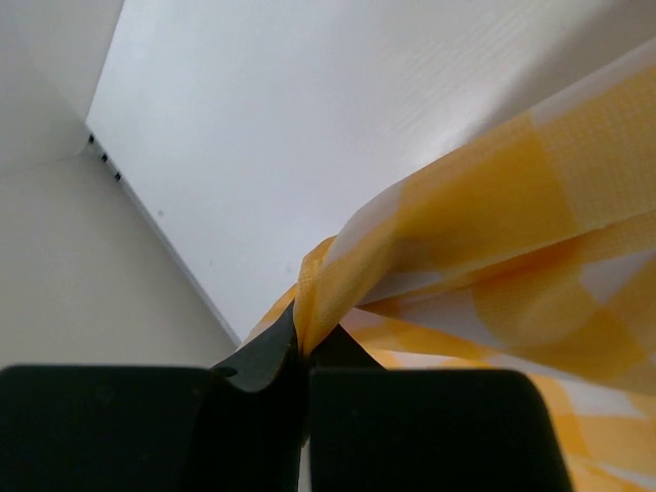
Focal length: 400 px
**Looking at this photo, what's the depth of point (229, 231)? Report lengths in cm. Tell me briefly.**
41.4 cm.

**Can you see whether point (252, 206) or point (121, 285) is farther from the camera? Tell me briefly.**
Point (121, 285), I'd say.

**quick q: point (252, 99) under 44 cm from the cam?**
yes

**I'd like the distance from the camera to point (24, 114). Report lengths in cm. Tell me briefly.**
Roughly 39.8 cm.

